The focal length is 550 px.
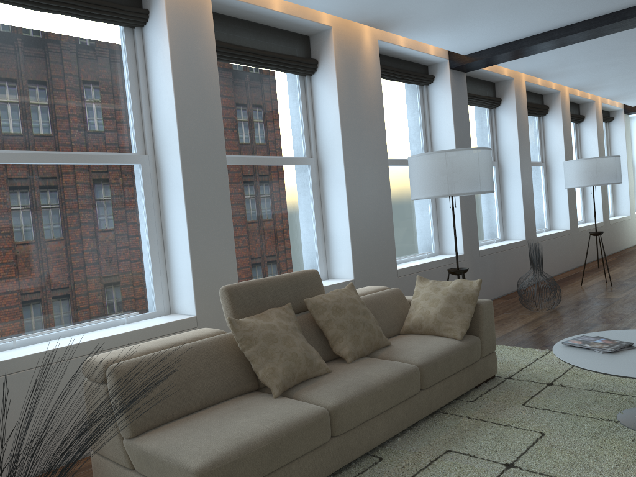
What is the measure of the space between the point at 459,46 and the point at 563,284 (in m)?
3.87

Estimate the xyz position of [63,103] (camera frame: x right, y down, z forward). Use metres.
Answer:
(-1.67, -0.88, 3.61)

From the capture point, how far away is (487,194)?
7863 mm

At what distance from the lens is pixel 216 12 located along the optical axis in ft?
14.5

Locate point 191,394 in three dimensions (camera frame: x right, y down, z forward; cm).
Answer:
(-62, 77, 272)

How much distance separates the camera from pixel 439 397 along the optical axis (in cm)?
339

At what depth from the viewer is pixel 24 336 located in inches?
130

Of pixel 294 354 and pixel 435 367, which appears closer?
pixel 294 354

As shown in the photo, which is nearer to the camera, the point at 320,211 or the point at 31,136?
the point at 31,136

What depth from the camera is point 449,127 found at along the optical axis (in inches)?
261

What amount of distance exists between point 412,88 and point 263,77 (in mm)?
2415

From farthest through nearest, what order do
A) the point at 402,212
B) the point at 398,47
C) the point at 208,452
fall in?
the point at 402,212 > the point at 398,47 > the point at 208,452

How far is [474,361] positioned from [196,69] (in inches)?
111

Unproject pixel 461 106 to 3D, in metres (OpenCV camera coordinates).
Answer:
(1.75, -1.61, 6.72)

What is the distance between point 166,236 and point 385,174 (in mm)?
2419

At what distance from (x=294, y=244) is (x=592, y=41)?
14.0 feet

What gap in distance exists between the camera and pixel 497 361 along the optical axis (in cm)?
436

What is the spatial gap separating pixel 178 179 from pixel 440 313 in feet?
6.72

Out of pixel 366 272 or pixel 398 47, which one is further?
pixel 398 47

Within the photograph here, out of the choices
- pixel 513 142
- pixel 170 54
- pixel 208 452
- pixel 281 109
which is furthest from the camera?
pixel 513 142

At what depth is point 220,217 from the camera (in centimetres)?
404

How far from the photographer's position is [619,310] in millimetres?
5864

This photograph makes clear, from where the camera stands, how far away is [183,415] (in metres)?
2.67
